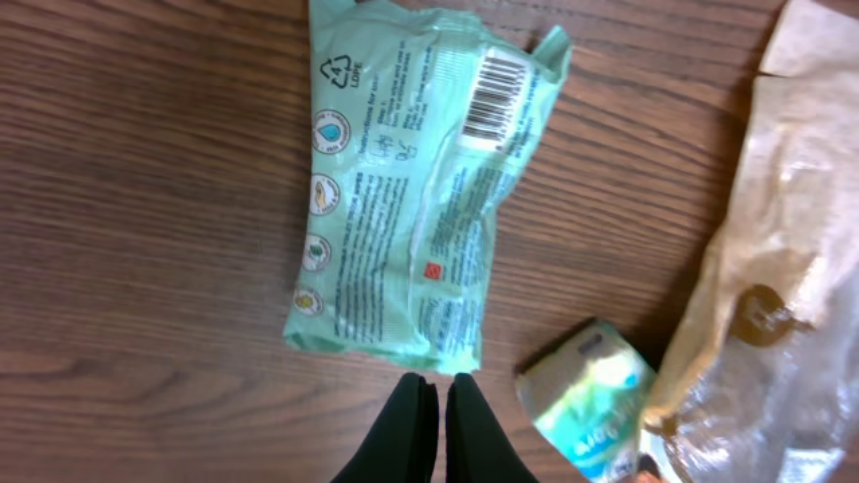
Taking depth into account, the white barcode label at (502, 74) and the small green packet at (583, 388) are 13.1 cm apart.
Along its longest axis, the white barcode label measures 2.8 cm.
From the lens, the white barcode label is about 12.5 cm away.
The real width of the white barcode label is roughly 1.5 cm.
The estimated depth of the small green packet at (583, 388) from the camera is 18.2 cm.
